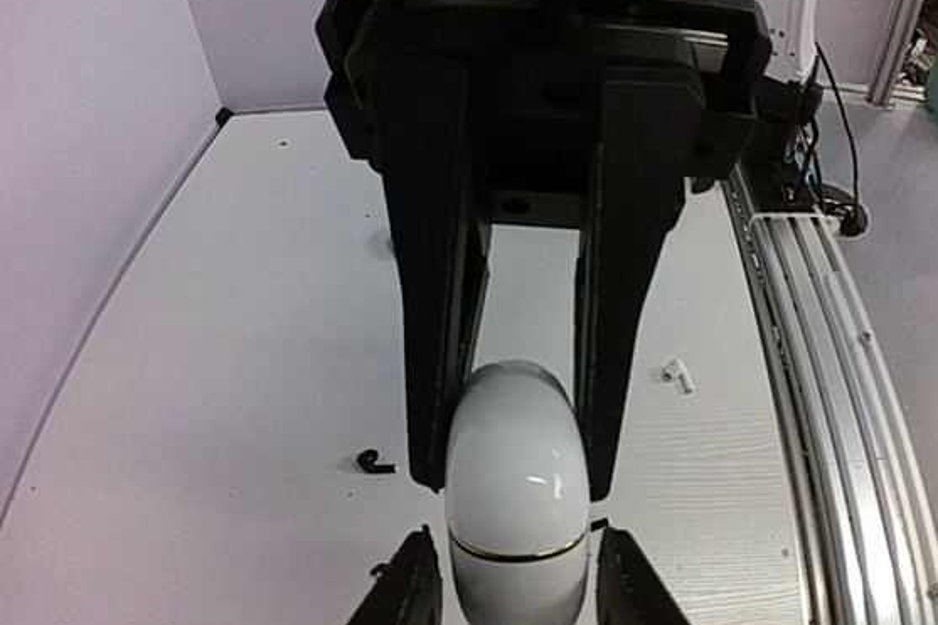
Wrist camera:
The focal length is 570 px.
**Would the hand remain short of the white earbud at column 677, row 374 following a 50 centimetres forward move along its axis?**
nope

**So is the black earbud at column 374, row 460 left of the fingers, or right of them?**
left

**In which lateral direction, left or right, does the white earbud at column 677, row 374 sit relative to the gripper?**
right

**How much approach distance remains between the fingertips and the black earbud at column 374, row 460 in cm?**
25.5

